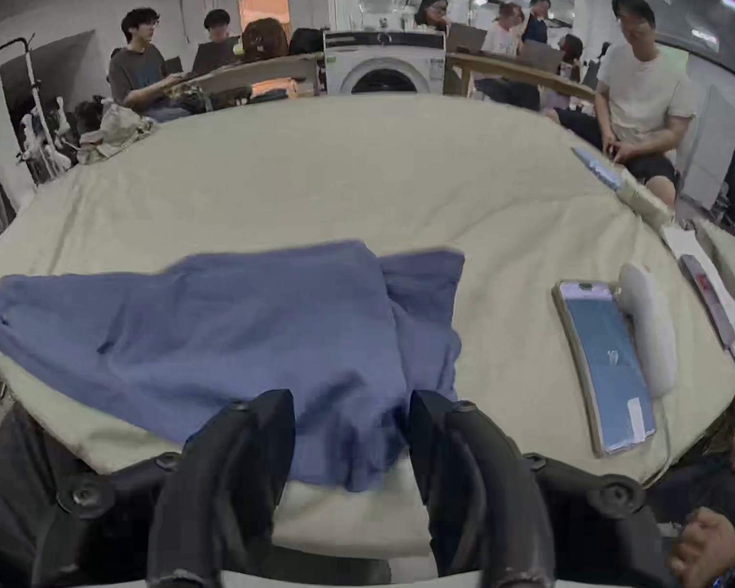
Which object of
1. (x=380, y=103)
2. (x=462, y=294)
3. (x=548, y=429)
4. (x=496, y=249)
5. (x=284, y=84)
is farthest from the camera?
(x=284, y=84)

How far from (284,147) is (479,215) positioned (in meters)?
0.356

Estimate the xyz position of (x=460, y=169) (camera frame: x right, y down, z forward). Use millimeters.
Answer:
(138, -177, 360)

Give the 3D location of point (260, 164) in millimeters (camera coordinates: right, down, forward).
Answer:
(-168, -203, 381)

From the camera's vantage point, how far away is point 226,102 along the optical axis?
4.857 feet

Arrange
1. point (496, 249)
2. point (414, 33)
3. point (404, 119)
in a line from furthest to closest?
point (414, 33)
point (404, 119)
point (496, 249)

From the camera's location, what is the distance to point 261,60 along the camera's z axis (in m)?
0.983

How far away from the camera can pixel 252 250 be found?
0.813 feet

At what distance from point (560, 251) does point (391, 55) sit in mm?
1286

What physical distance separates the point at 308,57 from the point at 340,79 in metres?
0.204

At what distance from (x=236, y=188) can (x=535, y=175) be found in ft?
1.511

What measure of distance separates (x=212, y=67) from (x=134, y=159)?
1088 mm

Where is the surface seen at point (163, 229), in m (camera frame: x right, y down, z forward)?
(-0.256, -0.077, 0.277)

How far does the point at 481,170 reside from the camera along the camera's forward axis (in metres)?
0.361

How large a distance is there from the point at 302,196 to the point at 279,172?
0.090 m

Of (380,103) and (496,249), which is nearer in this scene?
(496,249)

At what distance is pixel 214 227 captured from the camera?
0.274 metres

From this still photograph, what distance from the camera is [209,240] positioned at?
0.259m

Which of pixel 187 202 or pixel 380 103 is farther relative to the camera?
pixel 380 103

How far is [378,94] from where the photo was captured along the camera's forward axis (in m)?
0.802

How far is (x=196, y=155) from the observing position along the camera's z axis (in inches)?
17.49

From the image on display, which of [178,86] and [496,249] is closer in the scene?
[496,249]

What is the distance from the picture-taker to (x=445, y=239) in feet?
0.849
